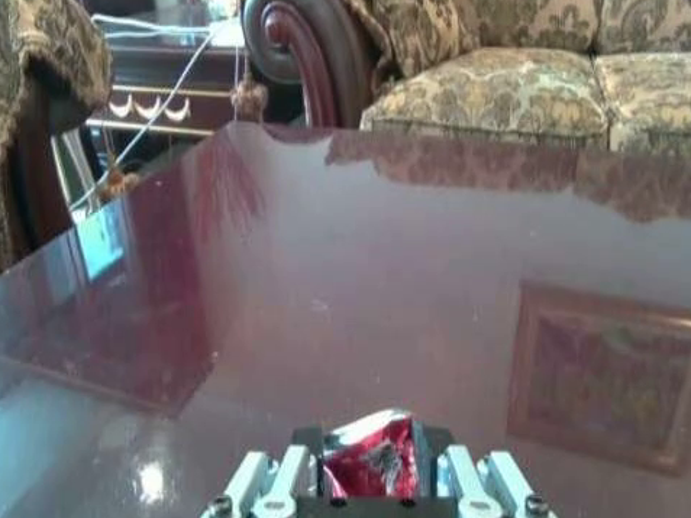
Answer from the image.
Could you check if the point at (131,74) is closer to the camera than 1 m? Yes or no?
no
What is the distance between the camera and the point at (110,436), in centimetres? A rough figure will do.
approx. 28 cm
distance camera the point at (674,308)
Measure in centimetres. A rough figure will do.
approx. 35 cm
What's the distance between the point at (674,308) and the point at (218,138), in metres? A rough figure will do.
approx. 0.60 m
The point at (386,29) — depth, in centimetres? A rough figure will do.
approx. 118 cm
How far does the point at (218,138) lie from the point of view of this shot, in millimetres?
approx. 727 mm
